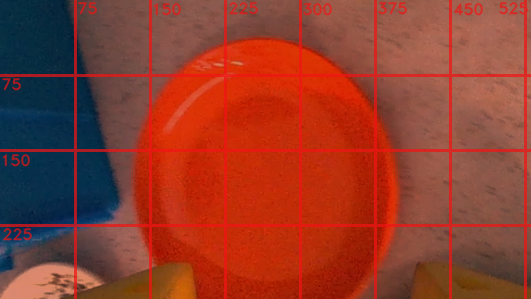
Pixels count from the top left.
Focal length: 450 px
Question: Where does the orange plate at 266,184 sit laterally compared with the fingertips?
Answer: 18 mm left.

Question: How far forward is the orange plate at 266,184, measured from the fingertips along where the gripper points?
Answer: 133 mm.

